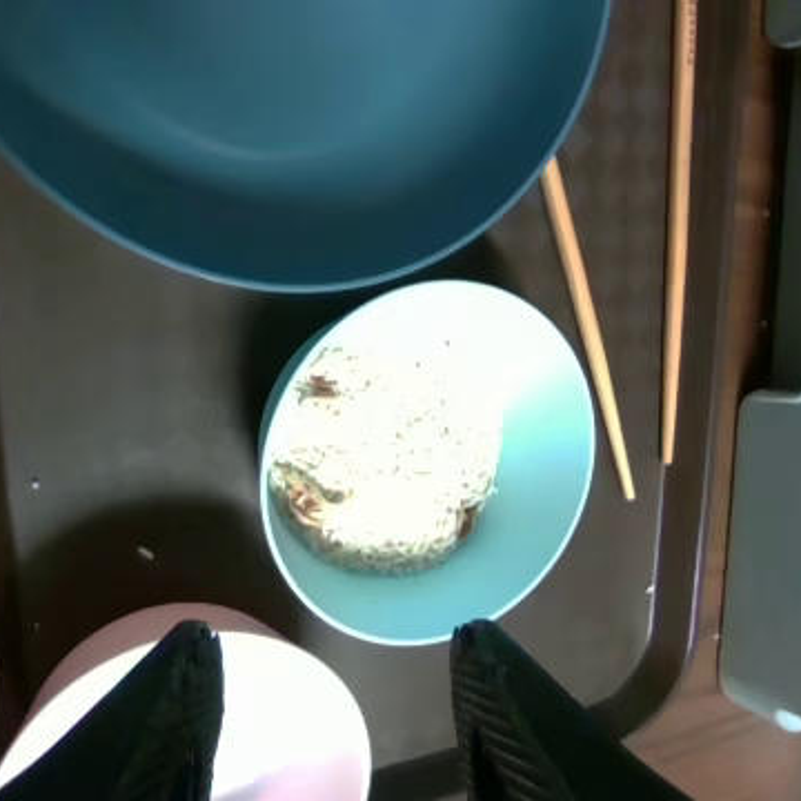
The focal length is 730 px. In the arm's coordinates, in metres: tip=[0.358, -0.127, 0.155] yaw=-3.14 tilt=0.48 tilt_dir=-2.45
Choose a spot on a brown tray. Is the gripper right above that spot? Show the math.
Brown tray: pixel (110, 359)
Where the gripper would land: (149, 429)
Error right in the picture ≈ -0.012 m
Error up in the picture ≈ 0.025 m
Picture right, in the arm's axes = (cos(yaw), sin(yaw)) = (cos(-3.14), sin(-3.14)) = (-1.000, -0.002)
Picture up, in the arm's axes = (-sin(yaw), cos(yaw)) = (0.002, -1.000)
Move = error right × picture right + error up × picture up = -0.012 × (-1.000, -0.002) + 0.025 × (0.002, -1.000) = (0.012, -0.025) m
Target = tip + move = (0.358, -0.127) + (0.012, -0.025) = (0.370, -0.152) m
Length of the move = √(0.012² + (-0.025)²) = 0.028 m
Lined up (within 0.02 m)? 0.028 ≥ 0.02, so no
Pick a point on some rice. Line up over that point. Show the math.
Rice: pixel (392, 432)
Where the gripper would land: (149, 429)
Error right in the picture ≈ 0.085 m
Error up in the picture ≈ -0.003 m
Picture right, in the arm's axes = (cos(yaw), sin(yaw)) = (cos(-3.14), sin(-3.14)) = (-1.000, -0.002)
Picture up, in the arm's axes = (-sin(yaw), cos(yaw)) = (0.002, -1.000)
Move = error right × picture right + error up × picture up = 0.085 × (-1.000, -0.002) + (-0.003) × (0.002, -1.000) = (-0.085, 0.003) m
Target = tip + move = (0.358, -0.127) + (-0.085, 0.003) = (0.273, -0.124) m
Length of the move = √((-0.085)² + 0.003²) = 0.085 m
Lined up to begin with (within 0.02 m)? 0.085 ≥ 0.02, so no
